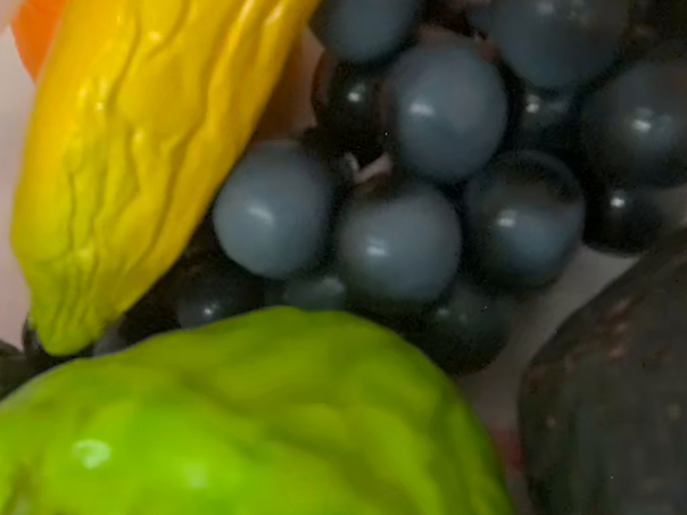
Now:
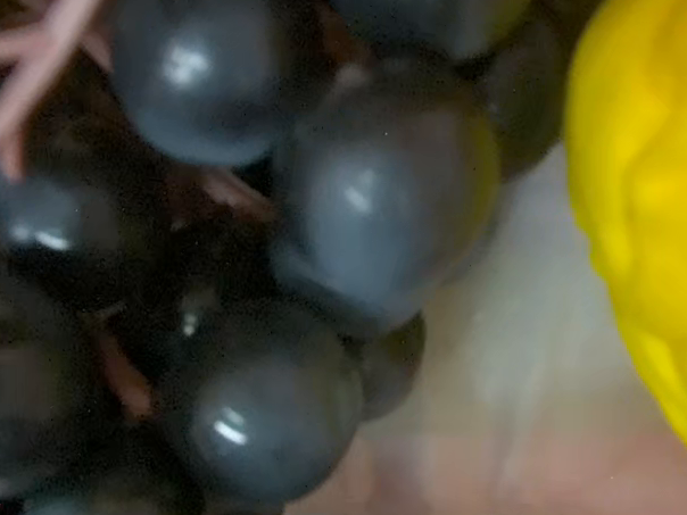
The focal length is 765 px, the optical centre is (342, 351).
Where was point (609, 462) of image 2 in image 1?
out of view
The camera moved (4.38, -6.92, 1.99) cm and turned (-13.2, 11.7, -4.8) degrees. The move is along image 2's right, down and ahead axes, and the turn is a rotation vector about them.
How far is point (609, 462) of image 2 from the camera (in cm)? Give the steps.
Same point in image 1: out of view, so can't triangulate
Depth by eye ~ 10.4 cm
